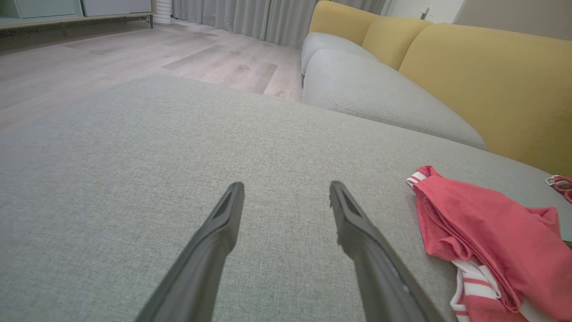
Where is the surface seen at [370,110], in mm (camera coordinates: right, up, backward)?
(243, 147, -636)

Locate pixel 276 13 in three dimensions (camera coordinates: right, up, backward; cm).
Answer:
(-14.3, 214.3, -321.3)

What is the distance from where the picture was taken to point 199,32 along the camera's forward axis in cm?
283.3

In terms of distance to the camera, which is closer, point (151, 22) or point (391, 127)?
point (391, 127)

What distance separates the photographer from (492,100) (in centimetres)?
74.4

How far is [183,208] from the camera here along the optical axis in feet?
0.614

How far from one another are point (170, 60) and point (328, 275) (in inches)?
77.07

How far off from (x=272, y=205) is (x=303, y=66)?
184.4 cm

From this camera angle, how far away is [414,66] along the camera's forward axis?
1323 mm

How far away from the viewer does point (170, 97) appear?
34.8 centimetres

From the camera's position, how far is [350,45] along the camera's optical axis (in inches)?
75.40

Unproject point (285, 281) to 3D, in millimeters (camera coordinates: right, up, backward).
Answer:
(-1, -90, -159)

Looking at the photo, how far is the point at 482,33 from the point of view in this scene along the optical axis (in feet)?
2.958

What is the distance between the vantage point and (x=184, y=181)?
0.209 m

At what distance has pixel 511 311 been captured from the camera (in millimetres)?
153

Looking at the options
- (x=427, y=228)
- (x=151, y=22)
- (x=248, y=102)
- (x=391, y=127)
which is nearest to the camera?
(x=427, y=228)

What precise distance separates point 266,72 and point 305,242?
1.971 meters

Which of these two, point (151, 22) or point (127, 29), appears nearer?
point (127, 29)

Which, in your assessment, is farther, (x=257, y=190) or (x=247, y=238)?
(x=257, y=190)

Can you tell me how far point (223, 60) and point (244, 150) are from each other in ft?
6.559

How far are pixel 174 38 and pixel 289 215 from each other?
2.728 metres

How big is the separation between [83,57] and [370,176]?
75.79 inches

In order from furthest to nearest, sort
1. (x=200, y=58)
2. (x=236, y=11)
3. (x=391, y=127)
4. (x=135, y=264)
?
(x=236, y=11), (x=200, y=58), (x=391, y=127), (x=135, y=264)
